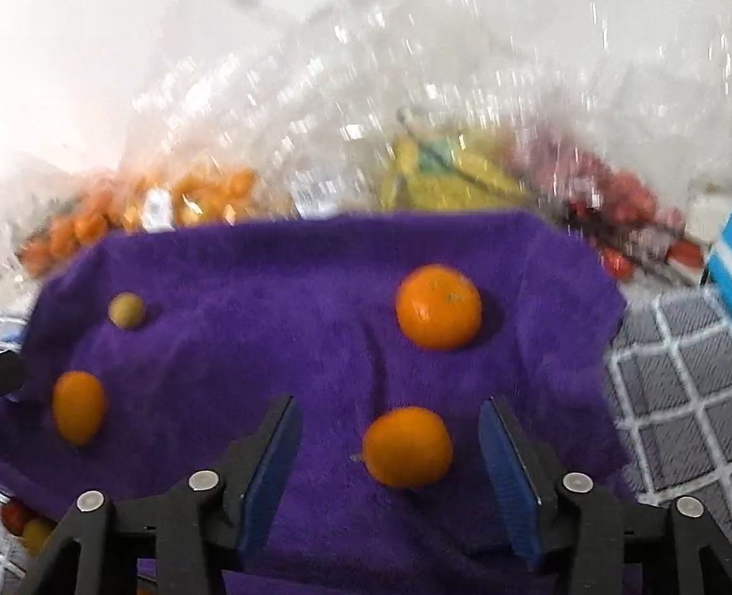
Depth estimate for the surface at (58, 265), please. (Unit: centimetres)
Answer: 34.3
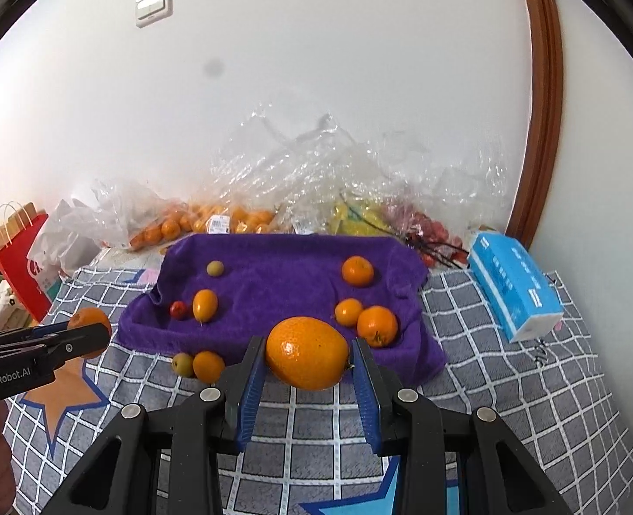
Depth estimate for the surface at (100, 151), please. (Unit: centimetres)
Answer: 46.5
